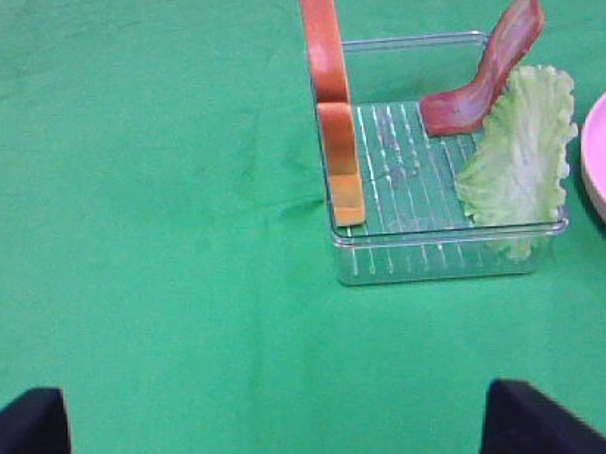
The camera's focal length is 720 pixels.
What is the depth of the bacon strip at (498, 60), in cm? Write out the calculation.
Physical size ≈ 10.9 cm
Edges: (430, 134), (542, 13)
Apparent size = √((542 − 430)² + (134 − 13)²) = 165 px
Depth = focal length × physical size ÷ apparent size = 720 × 10.9 ÷ 165 = 47.6 cm
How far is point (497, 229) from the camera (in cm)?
40.5
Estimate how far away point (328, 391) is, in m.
0.399
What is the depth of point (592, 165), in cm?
48.3
